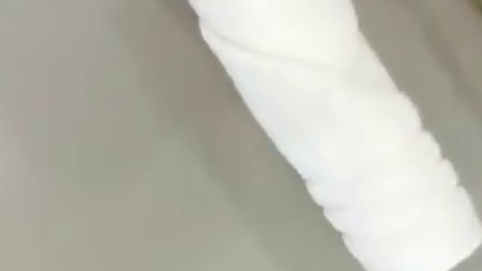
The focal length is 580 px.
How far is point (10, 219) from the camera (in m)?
0.35
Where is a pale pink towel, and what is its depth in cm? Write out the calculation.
Position in the image: (330, 99)
Edges: (274, 145), (388, 72)
Span in the image = sqrt((388 - 274)**2 + (145 - 72)**2) = 135 px
Physical span ~ 7.2 cm
Depth = focal length * physical span / span in the image = 580 * 7.2 / 135 = 30.9 cm
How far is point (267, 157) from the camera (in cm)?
35.4
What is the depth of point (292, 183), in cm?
35.8
